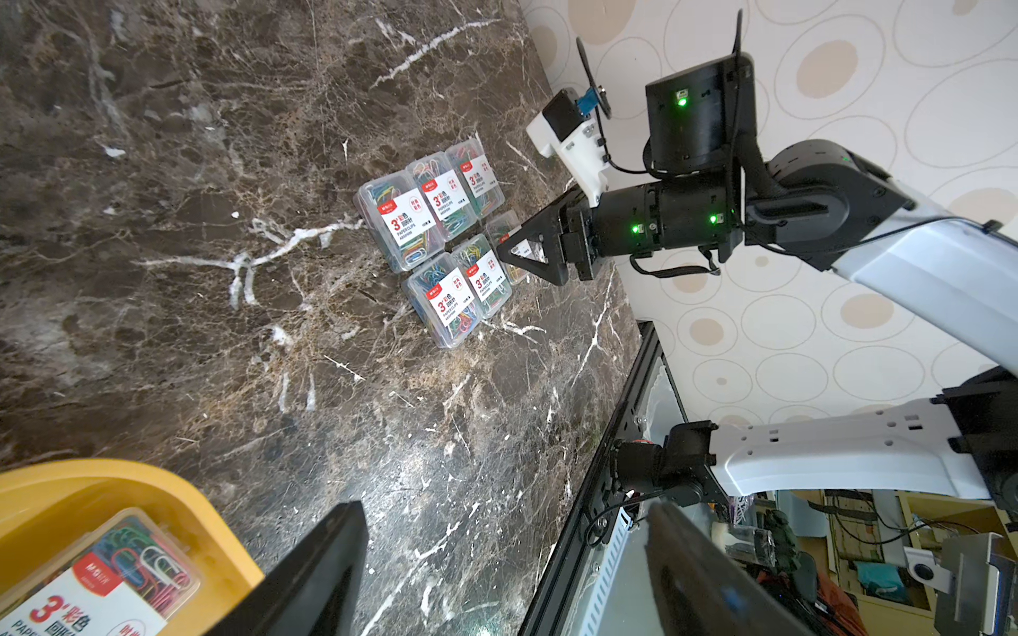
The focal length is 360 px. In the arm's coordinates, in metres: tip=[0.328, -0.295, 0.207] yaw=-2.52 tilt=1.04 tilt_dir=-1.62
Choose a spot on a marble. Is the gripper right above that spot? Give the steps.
Marble: pixel (217, 345)
Where the gripper would land: (278, 466)
Gap right in the image ~ -0.042 m
Gap up in the image ~ 0.066 m
Image right, in the arm's axes = (cos(yaw), sin(yaw)) = (cos(-2.52), sin(-2.52)) = (-0.813, -0.582)
Image up, in the arm's axes = (-sin(yaw), cos(yaw)) = (0.582, -0.813)
Move = gap right * image right + gap up * image up = -0.042 * (-0.813, -0.582) + 0.066 * (0.582, -0.813) = (0.073, -0.029) m
Target = tip + move = (0.328, -0.295) + (0.073, -0.029) = (0.401, -0.324) m
Distance to move = sqrt(0.073**2 + (-0.029)**2) = 0.079 m
Lined up (within 0.02 m)? 0.079 >= 0.02, so no
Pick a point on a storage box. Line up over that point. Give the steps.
Storage box: pixel (394, 208)
Where the gripper would land: (278, 466)
Gap right in the image ~ 0.047 m
Gap up in the image ~ 0.180 m
Image right, in the arm's axes = (cos(yaw), sin(yaw)) = (cos(-2.52), sin(-2.52)) = (-0.813, -0.582)
Image up, in the arm's axes = (-sin(yaw), cos(yaw)) = (0.582, -0.813)
Move = gap right * image right + gap up * image up = 0.047 * (-0.813, -0.582) + 0.180 * (0.582, -0.813) = (0.067, -0.174) m
Target = tip + move = (0.328, -0.295) + (0.067, -0.174) = (0.395, -0.469) m
Distance to move = sqrt(0.067**2 + (-0.174)**2) = 0.186 m
Lined up before the move (within 0.02 m)? 0.186 >= 0.02, so no
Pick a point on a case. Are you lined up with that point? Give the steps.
Case: pixel (464, 153)
Where the gripper would land: (278, 466)
Gap right in the image ~ 0.116 m
Gap up in the image ~ 0.271 m
Image right, in the arm's axes = (cos(yaw), sin(yaw)) = (cos(-2.52), sin(-2.52)) = (-0.813, -0.582)
Image up, in the arm's axes = (-sin(yaw), cos(yaw)) = (0.582, -0.813)
Move = gap right * image right + gap up * image up = 0.116 * (-0.813, -0.582) + 0.271 * (0.582, -0.813) = (0.063, -0.288) m
Target = tip + move = (0.328, -0.295) + (0.063, -0.288) = (0.391, -0.583) m
Distance to move = sqrt(0.063**2 + (-0.288)**2) = 0.295 m
Lined up (within 0.02 m)? 0.295 >= 0.02, so no
